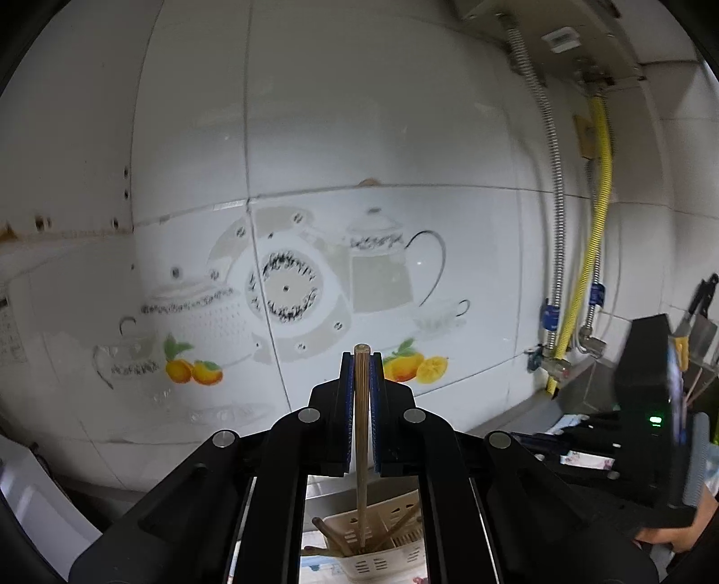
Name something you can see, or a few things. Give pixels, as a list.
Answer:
- pale chopstick (361, 449)

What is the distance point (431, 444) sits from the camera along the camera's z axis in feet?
0.219

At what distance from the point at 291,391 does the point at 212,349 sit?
0.095 m

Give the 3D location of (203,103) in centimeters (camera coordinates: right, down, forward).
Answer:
(-15.4, -18.1, 18.9)

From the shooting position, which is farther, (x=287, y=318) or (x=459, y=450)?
(x=287, y=318)

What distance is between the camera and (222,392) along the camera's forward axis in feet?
0.832

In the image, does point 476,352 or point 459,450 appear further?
point 476,352

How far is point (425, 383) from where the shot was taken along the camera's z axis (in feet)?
1.083

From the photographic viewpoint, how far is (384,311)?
0.954ft

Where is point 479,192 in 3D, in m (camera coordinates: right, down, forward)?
(0.141, -0.118, 0.298)

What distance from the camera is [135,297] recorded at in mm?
206

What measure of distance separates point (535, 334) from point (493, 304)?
0.131 m

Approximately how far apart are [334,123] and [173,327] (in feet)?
0.835

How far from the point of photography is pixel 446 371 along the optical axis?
33.7 cm

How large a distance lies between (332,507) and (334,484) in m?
0.038

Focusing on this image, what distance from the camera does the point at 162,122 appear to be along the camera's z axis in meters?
0.178

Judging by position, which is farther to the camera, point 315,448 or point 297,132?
point 297,132

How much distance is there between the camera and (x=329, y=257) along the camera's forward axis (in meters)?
0.261
